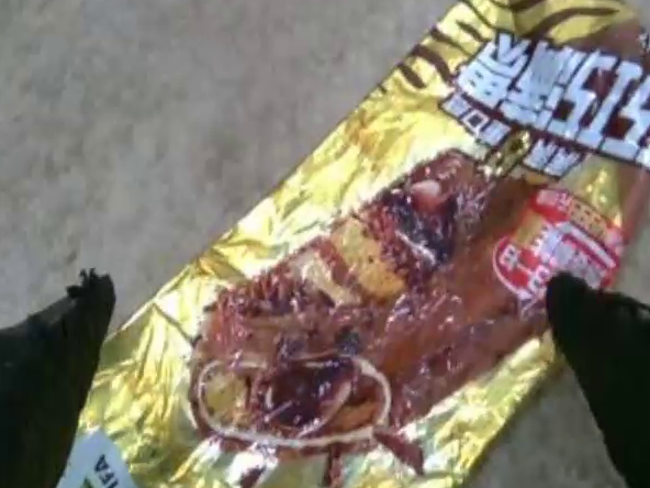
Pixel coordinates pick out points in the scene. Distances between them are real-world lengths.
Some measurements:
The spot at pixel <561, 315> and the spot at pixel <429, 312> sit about 2.9 centimetres from each other.
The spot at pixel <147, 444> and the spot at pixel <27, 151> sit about 11.0 centimetres from each other.
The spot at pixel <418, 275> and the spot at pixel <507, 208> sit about 2.6 centimetres from each other.
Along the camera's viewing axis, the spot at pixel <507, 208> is 14.0 centimetres out.
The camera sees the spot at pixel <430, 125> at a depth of 15.6 centimetres.
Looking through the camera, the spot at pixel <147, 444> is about 13.3 centimetres away.
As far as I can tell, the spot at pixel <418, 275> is 13.8 centimetres from the camera.
